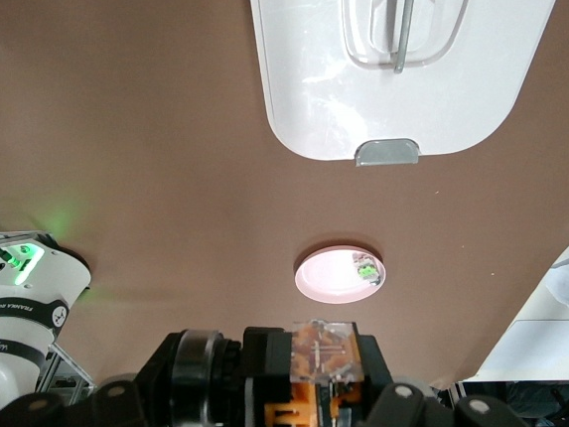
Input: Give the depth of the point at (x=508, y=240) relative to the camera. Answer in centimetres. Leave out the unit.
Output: 71.7
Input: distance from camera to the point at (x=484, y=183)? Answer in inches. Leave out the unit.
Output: 24.2
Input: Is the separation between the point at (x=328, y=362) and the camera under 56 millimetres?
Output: no
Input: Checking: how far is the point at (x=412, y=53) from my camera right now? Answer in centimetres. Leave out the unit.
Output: 32.5
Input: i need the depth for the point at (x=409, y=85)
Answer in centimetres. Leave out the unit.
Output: 34.2
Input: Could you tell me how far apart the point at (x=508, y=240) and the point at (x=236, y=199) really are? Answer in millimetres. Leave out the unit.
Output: 518
